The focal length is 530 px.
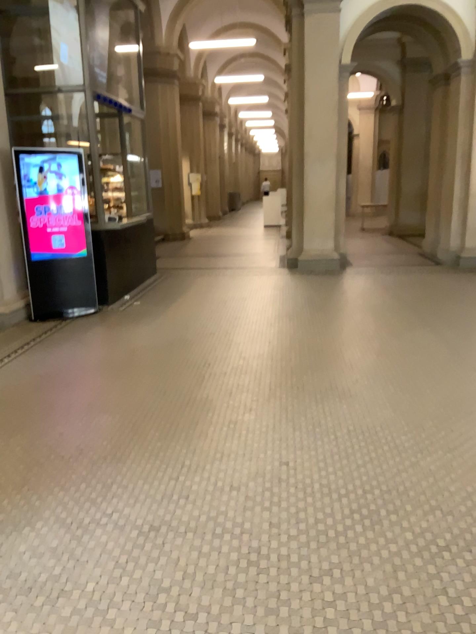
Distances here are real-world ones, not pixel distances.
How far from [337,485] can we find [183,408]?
4.11 ft

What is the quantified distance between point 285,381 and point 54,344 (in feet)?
7.68

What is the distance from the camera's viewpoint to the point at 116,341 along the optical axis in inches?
195

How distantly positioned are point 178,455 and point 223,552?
2.69 ft

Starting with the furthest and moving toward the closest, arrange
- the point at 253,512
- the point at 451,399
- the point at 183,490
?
the point at 451,399, the point at 183,490, the point at 253,512

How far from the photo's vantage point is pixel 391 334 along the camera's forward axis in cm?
488

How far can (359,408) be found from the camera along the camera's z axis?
3395 millimetres

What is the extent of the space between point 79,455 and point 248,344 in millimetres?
2142

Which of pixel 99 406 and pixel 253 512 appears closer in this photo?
pixel 253 512

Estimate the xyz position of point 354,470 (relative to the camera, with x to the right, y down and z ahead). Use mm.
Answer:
(578, 779, 2670)

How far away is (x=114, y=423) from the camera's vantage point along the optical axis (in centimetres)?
326

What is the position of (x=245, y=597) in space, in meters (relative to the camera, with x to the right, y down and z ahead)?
(0.02, 0.99, 1.88)

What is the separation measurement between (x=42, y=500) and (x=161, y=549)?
28.2 inches

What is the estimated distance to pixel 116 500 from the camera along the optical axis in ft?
8.12

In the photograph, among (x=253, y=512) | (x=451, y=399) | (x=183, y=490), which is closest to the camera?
(x=253, y=512)

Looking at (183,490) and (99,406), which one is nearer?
(183,490)

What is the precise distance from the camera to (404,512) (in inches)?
91.5

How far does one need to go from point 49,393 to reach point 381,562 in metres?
2.58

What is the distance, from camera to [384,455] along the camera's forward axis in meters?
2.81

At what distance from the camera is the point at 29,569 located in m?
2.05

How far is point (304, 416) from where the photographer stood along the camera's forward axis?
130 inches

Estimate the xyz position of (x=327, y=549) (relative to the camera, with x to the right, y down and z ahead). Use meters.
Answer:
(0.35, 0.92, 2.10)

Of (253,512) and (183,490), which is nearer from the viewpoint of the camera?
(253,512)
